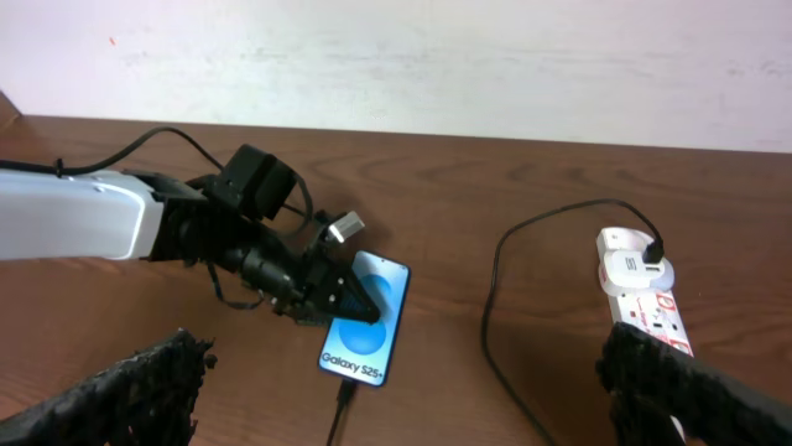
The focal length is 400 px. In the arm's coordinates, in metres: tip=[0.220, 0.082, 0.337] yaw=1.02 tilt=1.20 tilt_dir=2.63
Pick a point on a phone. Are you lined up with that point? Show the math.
Phone: at (355, 353)
Going straight down, the gripper lands: below the picture
Gap right in the picture ≈ -0.074 m
Gap up in the picture ≈ 0.165 m
Picture right, in the arm's axes = (cos(yaw), sin(yaw)) = (cos(1.02), sin(1.02)) = (0.523, 0.852)
Picture up, in the arm's axes = (-sin(yaw), cos(yaw)) = (-0.852, 0.523)
Move = gap right × picture right + gap up × picture up = -0.074 × (0.523, 0.852) + 0.165 × (-0.852, 0.523) = (-0.179, 0.023) m
Target = tip + move = (0.220, 0.082) + (-0.179, 0.023) = (0.041, 0.105) m
Distance to move = √((-0.179)² + 0.023²) = 0.180 m
Lined up (within 0.02 m)? 0.180 ≥ 0.02, so no
